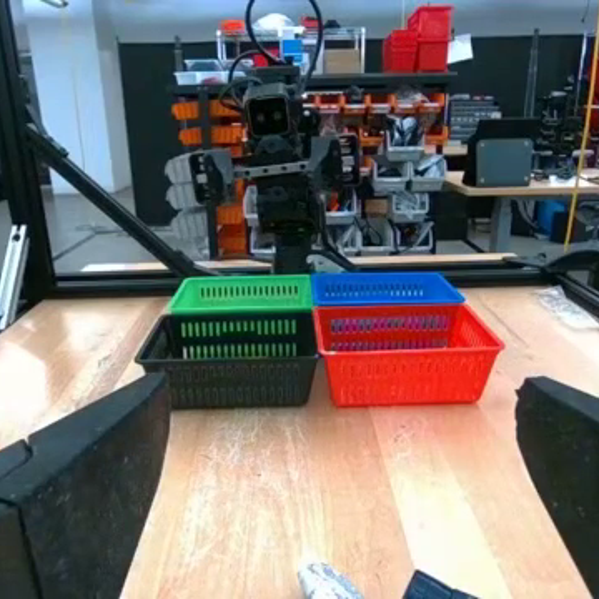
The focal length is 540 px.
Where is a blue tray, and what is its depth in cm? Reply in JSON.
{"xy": [348, 288], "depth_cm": 60.7}
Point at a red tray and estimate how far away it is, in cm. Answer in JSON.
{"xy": [408, 355], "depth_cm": 43.0}
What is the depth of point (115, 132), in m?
4.64
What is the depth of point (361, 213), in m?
2.34
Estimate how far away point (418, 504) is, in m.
0.34
